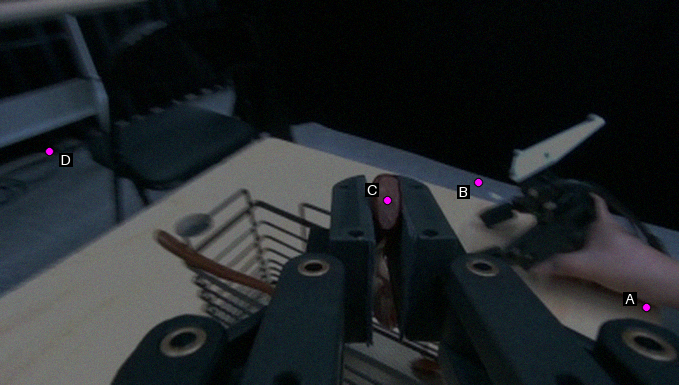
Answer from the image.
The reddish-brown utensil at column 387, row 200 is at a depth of 3.8 inches.
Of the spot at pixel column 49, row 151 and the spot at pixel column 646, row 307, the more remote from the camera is the spot at pixel column 49, row 151.
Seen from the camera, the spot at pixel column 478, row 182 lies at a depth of 53.8 inches.
